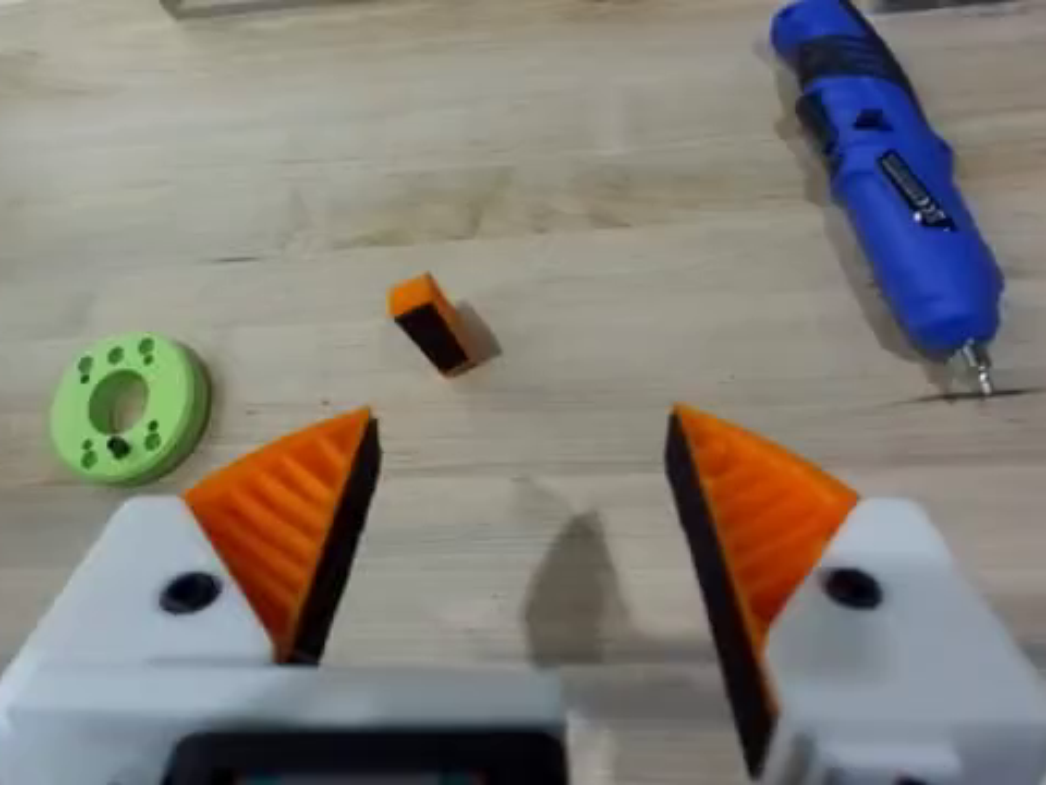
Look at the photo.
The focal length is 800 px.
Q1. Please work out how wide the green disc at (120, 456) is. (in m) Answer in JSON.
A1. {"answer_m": 0.090}

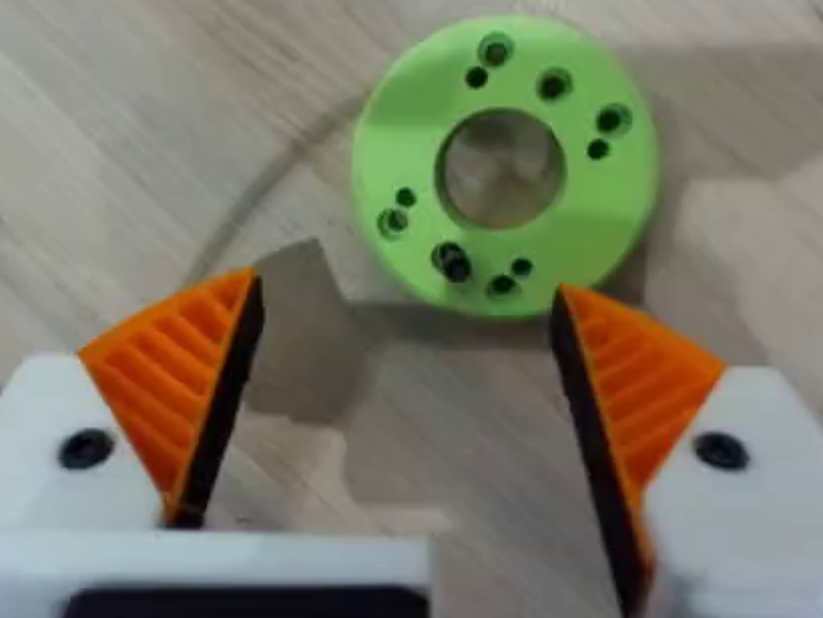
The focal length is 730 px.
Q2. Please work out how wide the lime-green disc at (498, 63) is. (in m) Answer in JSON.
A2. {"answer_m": 0.085}

